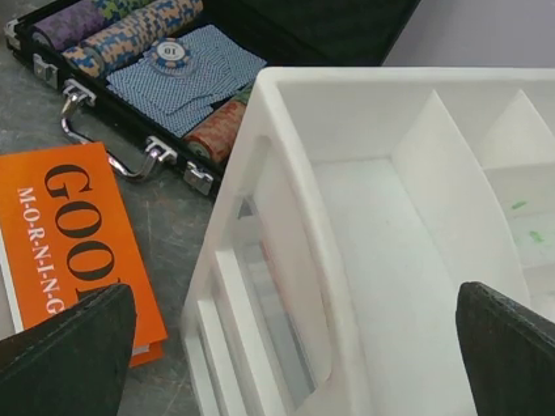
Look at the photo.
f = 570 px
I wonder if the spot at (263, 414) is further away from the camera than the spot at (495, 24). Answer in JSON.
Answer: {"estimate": false}
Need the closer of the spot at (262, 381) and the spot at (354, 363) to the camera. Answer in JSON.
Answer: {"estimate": "spot at (354, 363)"}
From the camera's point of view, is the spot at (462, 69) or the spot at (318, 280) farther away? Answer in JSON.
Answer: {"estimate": "spot at (462, 69)"}
